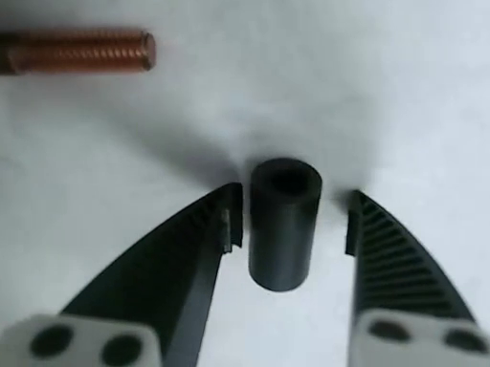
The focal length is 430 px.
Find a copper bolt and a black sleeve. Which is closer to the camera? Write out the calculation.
Copper bolt: at (79, 53), depth ≈ 9.4 cm
Black sleeve: at (285, 224), depth ≈ 11.4 cm
Compare the depths: 9.4 < 11.4
Answer: copper bolt
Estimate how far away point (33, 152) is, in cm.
12.2
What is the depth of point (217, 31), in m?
0.093
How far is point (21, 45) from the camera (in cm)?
9.5
